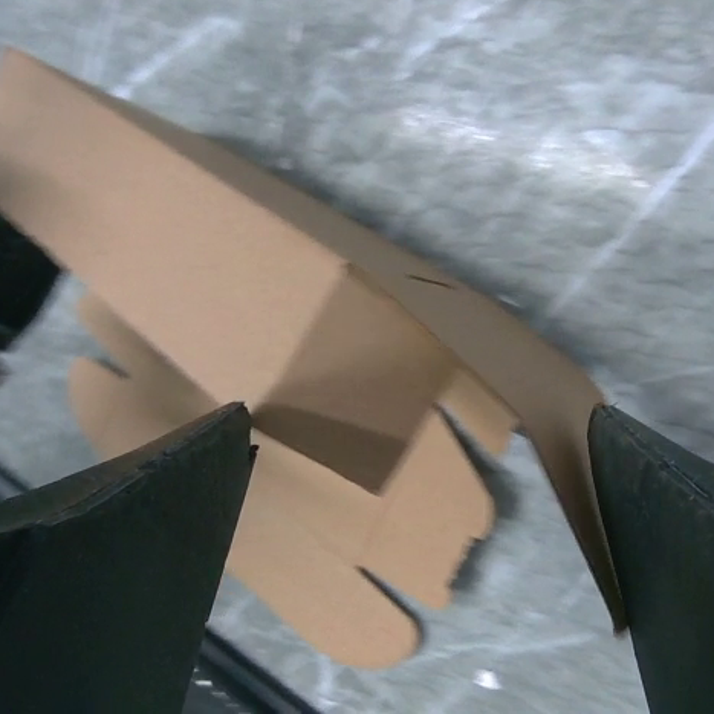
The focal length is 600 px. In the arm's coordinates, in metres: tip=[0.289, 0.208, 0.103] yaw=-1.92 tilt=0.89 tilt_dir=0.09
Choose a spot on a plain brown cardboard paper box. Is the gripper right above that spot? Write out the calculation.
Plain brown cardboard paper box: at (249, 294)
Spot straight below the gripper: (539, 372)
Gap right in the image ≈ -0.043 m
Gap up in the image ≈ 0.031 m
Image right, in the arm's axes = (cos(yaw), sin(yaw)) = (cos(-1.92), sin(-1.92)) = (-0.342, -0.940)
Image up, in the arm's axes = (-sin(yaw), cos(yaw)) = (0.940, -0.342)
Move = gap right × image right + gap up × image up = -0.043 × (-0.342, -0.940) + 0.031 × (0.940, -0.342) = (0.044, 0.030) m
Goal = tip + move = (0.289, 0.208) + (0.044, 0.030) = (0.333, 0.238) m
Length of the move = √(0.044² + 0.030²) = 0.053 m
Lined up (within 0.02 m)? 0.053 ≥ 0.02, so no
